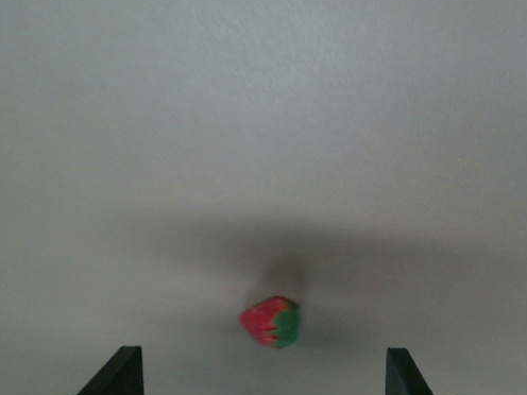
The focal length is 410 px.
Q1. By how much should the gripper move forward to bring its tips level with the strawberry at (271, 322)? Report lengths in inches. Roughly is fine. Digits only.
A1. 4

